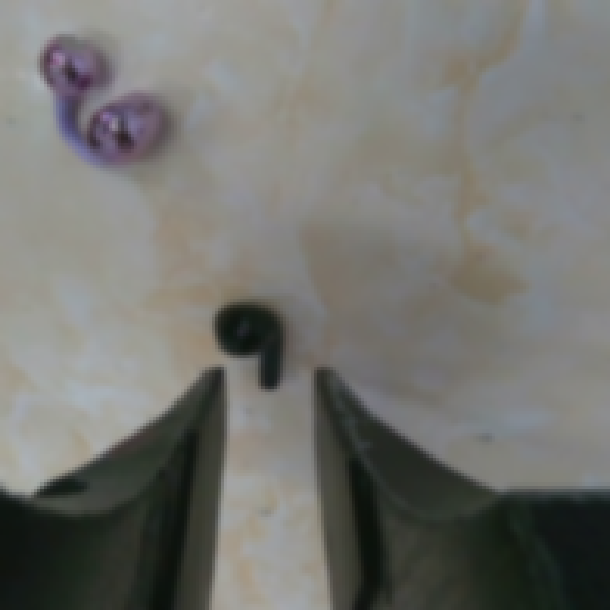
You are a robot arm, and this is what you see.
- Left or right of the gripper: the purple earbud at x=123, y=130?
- Left.
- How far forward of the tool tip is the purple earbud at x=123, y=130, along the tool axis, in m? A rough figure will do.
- Around 0.03 metres.
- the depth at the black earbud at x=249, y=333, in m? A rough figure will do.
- Around 0.15 metres.
